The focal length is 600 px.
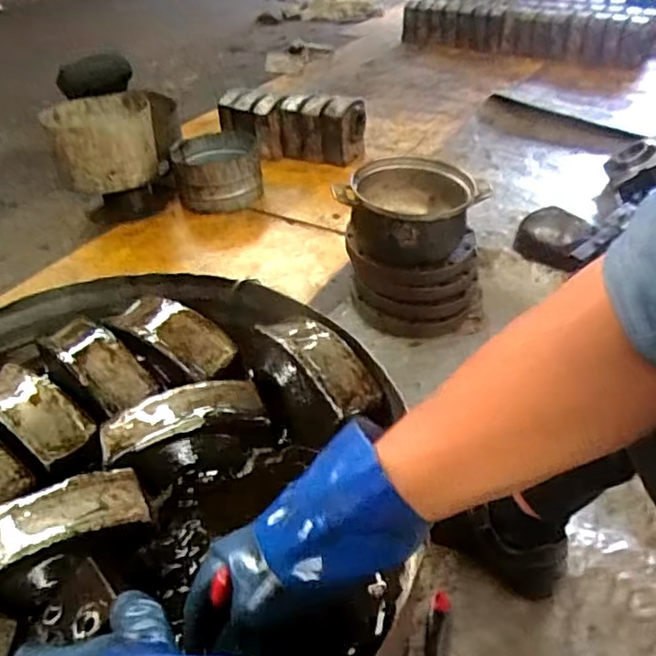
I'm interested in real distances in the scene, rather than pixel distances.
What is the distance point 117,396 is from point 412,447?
0.357 meters

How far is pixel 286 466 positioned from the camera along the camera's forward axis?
1.955 feet

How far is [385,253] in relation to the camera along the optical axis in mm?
1160

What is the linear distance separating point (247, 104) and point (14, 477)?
185.5cm

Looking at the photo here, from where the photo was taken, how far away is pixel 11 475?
53.1 centimetres

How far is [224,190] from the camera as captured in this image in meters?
1.790

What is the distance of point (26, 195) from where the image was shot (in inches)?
76.48

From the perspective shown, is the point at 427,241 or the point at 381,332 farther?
the point at 381,332

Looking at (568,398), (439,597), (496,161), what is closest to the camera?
(568,398)

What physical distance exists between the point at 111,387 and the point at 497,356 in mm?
415

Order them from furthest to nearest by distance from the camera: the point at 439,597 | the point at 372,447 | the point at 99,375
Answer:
the point at 439,597 → the point at 99,375 → the point at 372,447

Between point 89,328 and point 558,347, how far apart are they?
514mm

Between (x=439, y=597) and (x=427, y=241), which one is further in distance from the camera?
(x=427, y=241)

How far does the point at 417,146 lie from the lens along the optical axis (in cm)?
225.7

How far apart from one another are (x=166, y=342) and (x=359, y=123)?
5.215ft

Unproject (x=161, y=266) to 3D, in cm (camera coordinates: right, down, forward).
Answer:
(-46.6, -17.2, 165.4)

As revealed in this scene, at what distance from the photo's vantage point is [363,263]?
1208 millimetres

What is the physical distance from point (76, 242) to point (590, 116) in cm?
203.8

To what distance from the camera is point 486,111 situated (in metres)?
2.350

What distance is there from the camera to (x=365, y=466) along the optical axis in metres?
0.388

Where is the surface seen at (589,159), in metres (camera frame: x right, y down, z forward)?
(0.873, -0.563, 2.014)

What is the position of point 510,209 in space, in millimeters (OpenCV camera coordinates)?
(538, -350, 1779)

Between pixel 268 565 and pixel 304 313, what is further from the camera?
pixel 304 313
